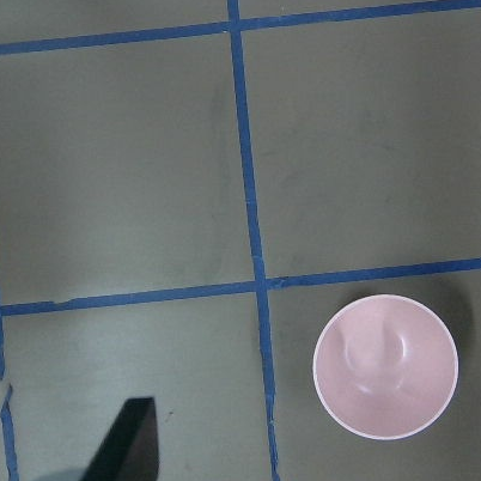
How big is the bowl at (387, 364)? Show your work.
Actual size ≈ 12.1 cm
Edges: (385, 294), (385, 439)
Size in pixels = 439 − 294 = 145 px
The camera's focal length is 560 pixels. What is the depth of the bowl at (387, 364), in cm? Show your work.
Depth = focal length × actual size ÷ size in pixels = 560 × 12.1 ÷ 145 = 46.7 cm
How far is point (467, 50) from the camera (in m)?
0.501
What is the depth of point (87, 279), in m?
0.505
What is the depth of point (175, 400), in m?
0.507
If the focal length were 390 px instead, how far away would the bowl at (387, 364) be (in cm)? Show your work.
Depth = focal length × actual size ÷ size in pixels = 390 × 12.1 ÷ 145 = 32.5 cm
